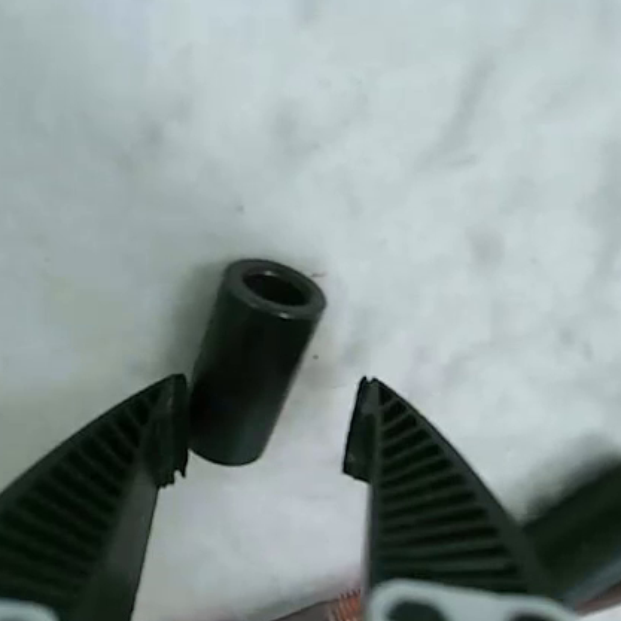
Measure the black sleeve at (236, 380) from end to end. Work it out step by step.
Actual size ≈ 4.2 cm
Edge pixels: (204, 457), (284, 266)
Size in pixels = √((284 - 204)² + (457 - 266)²) = 207 px
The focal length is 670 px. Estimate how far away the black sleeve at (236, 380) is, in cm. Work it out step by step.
Distance from the camera = focal length × actual size / size in pixels = 670 × 4.2 / 207 = 13.6 cm
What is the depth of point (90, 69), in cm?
11.4
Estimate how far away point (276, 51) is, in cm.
11.4
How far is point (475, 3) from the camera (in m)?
0.112
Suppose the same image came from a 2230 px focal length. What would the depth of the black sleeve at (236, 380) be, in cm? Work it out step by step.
Distance from the camera = focal length × actual size / size in pixels = 2230 × 4.2 / 207 = 45.2 cm
